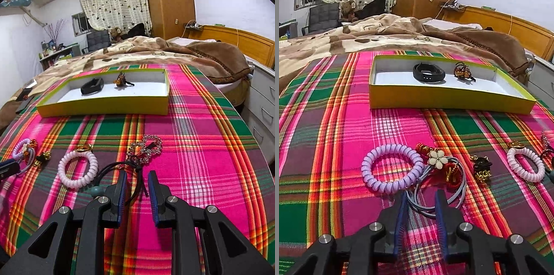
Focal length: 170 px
Calculate the distance from the plaid tablecloth seen at x=315, y=151 to the small black-and-gold clasp seen at x=482, y=169. Measure in m.

0.165 meters

dist the spot at pixel x=343, y=148 to the yellow tray seen at x=446, y=99? Measure in m.

0.143 meters

Is the yellow tray seen at x=446, y=99 farther from the camera than the gold-brown hair clip seen at x=463, y=71? Yes or no?

No

Compute the norm of the vector from the gold-brown hair clip seen at x=463, y=71 to the white flower charm seen at x=437, y=158. Measure in m.

0.243 meters

Distance of the plaid tablecloth seen at x=315, y=151 from the lens? Measure in m.

0.149 meters

Find the depth of the spot at pixel x=335, y=152. Measure in m.

0.152 meters

Now find how far the spot at pixel x=307, y=128 is from the spot at pixel x=502, y=21. Measure in m.

1.723 meters

